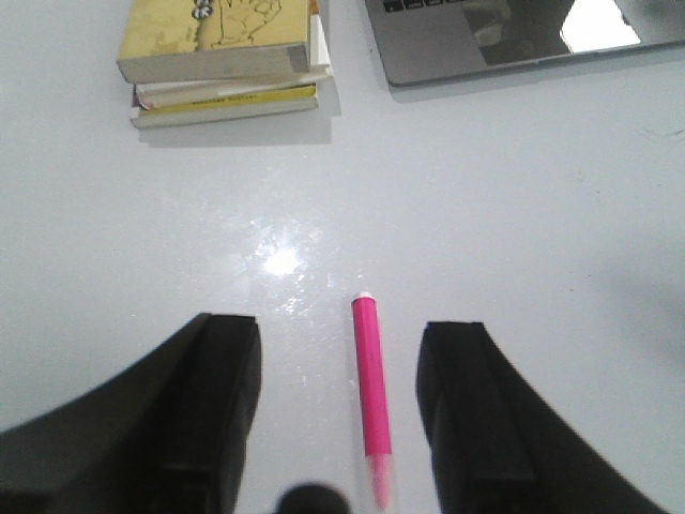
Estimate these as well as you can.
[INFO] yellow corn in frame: no
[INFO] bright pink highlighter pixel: (371, 379)
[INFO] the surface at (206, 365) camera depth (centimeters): 9.7
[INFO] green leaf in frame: no
